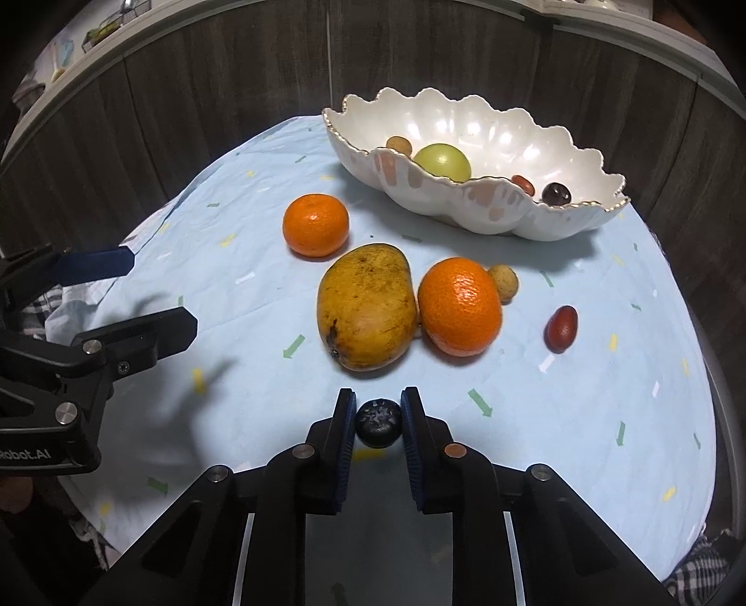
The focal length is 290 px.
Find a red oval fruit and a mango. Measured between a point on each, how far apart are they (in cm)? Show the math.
Red oval fruit: at (560, 331), depth ≈ 13.7 cm
Mango: at (366, 306), depth ≈ 11.8 cm
Difference across the image ≈ 10.7 cm
Depth difference = 13.7 − 11.8 = 1.9 cm
Distance = √(difference across the image² + depth difference²) = √(10.7² + 1.9²) = 10.9 cm
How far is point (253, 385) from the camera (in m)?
0.130
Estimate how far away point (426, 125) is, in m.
0.290
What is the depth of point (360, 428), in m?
0.110
